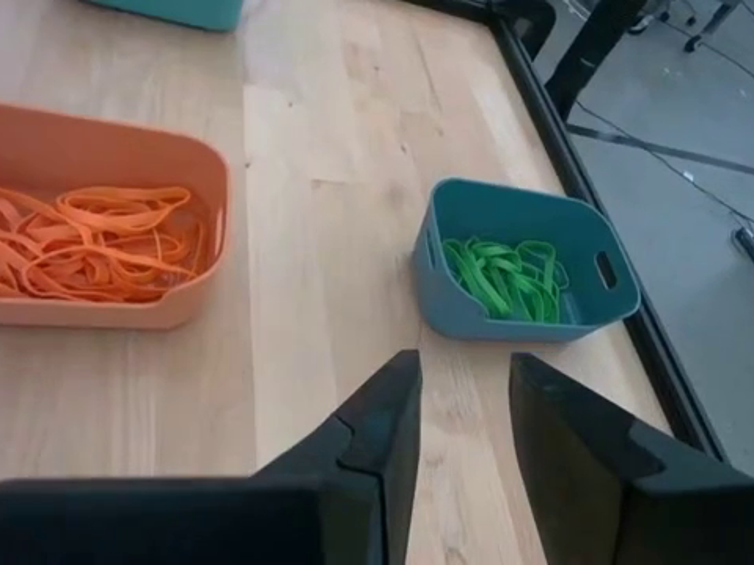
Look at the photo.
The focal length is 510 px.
How far left or right of the fingertips is the teal basket near (503, 214)? A rough figure will do. Reply in plain English. Answer: Roughly 5 centimeters right for the teal basket near (503, 214).
Work out how far the gripper fingertips are from the orange basket near (29, 149). A rough figure will do. Reply in plain English. Answer: It's 28 centimeters.
How far away along the pointing direction is the teal basket near (503, 214) from the gripper fingertips? A rough figure will do. Reply in plain English. Answer: Still 29 centimeters.
